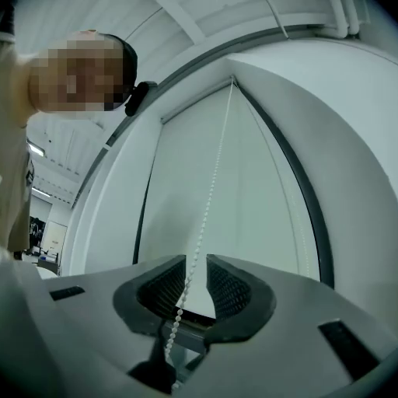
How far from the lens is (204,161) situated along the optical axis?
1.778 ft

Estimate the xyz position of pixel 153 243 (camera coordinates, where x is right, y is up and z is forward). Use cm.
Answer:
(-21.9, -21.8, 52.9)

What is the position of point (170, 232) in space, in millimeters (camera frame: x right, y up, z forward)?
(-128, -147, 502)

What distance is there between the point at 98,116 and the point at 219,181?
1.894 metres

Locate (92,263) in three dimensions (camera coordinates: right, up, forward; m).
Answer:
(-0.455, -0.283, 0.363)

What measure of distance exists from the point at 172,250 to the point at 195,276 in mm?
147

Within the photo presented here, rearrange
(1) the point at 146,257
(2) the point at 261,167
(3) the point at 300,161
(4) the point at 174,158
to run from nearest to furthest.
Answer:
(3) the point at 300,161 < (2) the point at 261,167 < (1) the point at 146,257 < (4) the point at 174,158

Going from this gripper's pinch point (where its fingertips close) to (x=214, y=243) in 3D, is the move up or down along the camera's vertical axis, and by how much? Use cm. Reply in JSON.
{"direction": "down", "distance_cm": 9.6}

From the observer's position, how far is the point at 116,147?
1328 mm

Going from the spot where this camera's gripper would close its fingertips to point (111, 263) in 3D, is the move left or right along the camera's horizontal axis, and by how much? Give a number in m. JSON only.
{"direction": "left", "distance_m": 0.399}

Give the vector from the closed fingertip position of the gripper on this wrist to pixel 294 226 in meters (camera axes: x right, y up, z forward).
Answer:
(0.280, -0.026, 0.170)

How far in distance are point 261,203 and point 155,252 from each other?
1.583 ft

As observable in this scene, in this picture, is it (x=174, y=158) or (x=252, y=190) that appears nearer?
(x=252, y=190)

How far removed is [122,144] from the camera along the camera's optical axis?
1281mm

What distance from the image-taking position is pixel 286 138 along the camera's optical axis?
352 mm

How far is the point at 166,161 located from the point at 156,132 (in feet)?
1.493

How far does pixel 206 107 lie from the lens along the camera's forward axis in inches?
28.94

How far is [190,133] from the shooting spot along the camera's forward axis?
70.2 centimetres

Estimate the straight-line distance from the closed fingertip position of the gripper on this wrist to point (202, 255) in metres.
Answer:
0.315

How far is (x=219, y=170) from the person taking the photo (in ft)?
1.578

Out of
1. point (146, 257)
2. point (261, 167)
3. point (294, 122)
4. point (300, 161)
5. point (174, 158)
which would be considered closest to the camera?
point (294, 122)

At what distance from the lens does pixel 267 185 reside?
1.166 feet

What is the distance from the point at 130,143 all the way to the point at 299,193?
920 millimetres

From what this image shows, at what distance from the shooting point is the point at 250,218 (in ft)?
1.149

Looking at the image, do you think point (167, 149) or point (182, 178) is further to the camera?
point (167, 149)

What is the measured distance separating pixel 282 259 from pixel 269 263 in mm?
37

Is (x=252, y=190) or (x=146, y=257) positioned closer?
(x=252, y=190)
